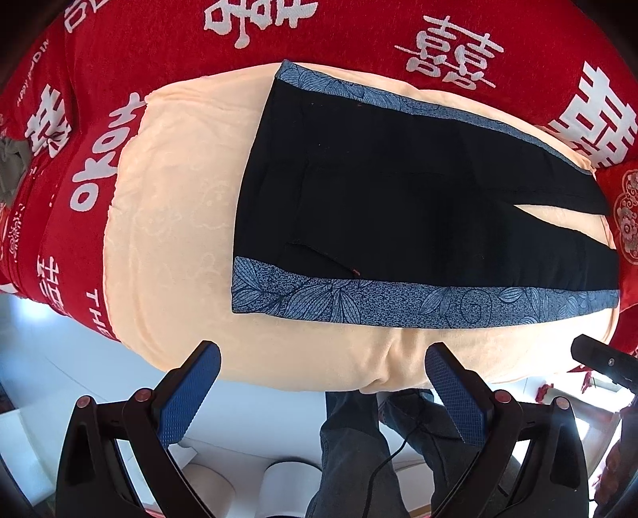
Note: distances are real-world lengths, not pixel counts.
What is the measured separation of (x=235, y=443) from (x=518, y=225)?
94.9cm

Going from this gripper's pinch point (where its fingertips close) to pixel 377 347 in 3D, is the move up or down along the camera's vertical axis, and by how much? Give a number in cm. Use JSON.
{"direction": "down", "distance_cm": 5.2}

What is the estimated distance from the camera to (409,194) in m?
0.262

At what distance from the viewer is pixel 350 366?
0.272 m

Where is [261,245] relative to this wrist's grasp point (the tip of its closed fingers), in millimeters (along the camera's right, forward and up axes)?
(-56, 98, 59)

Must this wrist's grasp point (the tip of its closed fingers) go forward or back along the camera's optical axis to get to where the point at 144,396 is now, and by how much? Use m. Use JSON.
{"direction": "back", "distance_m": 0.069}

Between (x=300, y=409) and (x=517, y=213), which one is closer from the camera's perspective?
(x=517, y=213)

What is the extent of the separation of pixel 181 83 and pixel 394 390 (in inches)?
24.43

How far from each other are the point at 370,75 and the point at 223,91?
0.793 ft

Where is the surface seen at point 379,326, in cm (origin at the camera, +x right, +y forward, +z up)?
(6.1, 24.7, -5.8)

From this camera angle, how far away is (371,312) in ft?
0.793

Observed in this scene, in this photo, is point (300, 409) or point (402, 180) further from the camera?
point (300, 409)

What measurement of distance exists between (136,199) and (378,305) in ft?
1.133

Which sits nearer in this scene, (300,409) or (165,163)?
(165,163)

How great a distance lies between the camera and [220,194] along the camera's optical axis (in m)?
0.269

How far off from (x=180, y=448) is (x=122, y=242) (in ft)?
2.806

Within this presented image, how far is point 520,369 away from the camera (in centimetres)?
26.6

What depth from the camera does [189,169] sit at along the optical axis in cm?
27.3

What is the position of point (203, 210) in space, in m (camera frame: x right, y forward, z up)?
(-0.141, 0.267, 0.073)

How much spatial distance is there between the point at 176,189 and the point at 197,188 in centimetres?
3.5

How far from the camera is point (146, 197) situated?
0.266 meters

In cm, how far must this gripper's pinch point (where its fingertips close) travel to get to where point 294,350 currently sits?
14.9

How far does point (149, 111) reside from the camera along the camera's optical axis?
0.955 feet

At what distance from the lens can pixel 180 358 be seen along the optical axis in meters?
0.273

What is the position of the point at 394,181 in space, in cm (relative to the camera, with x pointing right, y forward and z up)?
(8.6, 26.4, 10.4)
